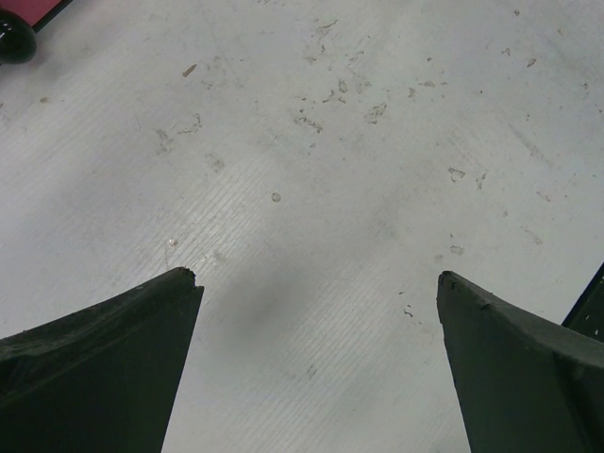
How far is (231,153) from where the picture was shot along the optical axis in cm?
29.8

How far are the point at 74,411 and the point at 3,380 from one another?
21 mm

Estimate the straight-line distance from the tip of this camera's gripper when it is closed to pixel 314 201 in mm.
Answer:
158

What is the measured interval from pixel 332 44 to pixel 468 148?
0.441 feet

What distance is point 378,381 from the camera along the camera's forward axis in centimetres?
29.6

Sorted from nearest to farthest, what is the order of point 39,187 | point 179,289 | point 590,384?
point 590,384, point 179,289, point 39,187

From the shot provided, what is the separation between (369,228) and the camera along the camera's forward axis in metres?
0.30

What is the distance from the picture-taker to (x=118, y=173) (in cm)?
28.8

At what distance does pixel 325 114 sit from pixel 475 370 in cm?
23.9

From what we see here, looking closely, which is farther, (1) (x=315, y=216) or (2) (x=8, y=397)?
(1) (x=315, y=216)

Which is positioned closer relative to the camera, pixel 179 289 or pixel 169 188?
pixel 179 289

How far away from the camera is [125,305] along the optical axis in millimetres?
106

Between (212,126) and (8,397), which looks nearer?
(8,397)

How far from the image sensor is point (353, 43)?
316 millimetres

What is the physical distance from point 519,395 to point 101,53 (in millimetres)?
322

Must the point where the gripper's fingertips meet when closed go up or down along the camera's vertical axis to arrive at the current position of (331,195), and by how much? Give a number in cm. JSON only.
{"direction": "up", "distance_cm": 4.1}

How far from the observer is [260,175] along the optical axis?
0.30m

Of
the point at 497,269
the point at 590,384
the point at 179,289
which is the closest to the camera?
the point at 590,384

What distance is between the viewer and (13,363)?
68 mm

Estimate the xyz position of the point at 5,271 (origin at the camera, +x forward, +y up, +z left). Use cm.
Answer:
(27.5, -2.9, 19.2)

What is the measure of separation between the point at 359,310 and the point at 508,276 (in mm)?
125

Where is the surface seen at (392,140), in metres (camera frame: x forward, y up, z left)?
(0.313, 0.067, -0.070)

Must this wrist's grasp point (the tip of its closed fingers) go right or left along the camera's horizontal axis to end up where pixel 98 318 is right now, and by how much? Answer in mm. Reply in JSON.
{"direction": "left", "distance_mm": 52}

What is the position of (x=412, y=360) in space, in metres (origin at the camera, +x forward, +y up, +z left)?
(0.300, -0.100, -0.084)

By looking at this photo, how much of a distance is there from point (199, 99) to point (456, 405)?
297 mm

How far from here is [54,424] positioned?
7.6 centimetres

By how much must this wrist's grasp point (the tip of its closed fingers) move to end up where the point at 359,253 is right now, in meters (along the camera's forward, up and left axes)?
(0.153, -0.001, -0.038)
